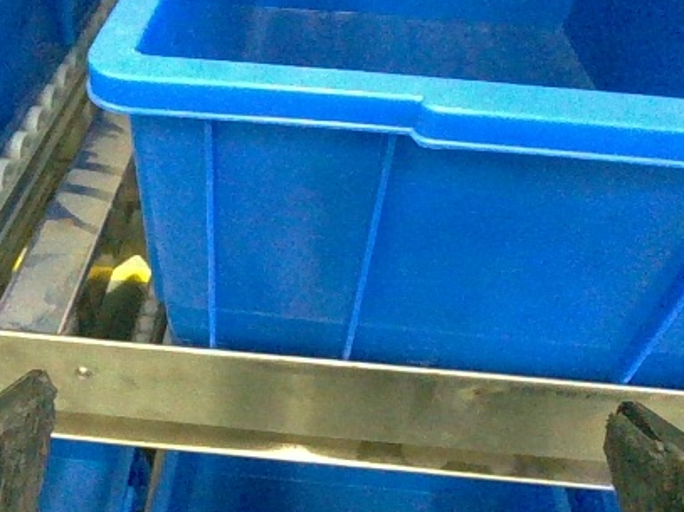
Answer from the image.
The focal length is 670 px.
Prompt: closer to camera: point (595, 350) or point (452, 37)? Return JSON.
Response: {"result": "point (595, 350)"}

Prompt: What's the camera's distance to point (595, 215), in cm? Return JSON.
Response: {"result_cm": 25.5}

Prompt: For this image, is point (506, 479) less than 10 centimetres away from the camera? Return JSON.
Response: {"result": false}

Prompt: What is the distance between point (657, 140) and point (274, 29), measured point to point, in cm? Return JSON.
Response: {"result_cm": 48.7}

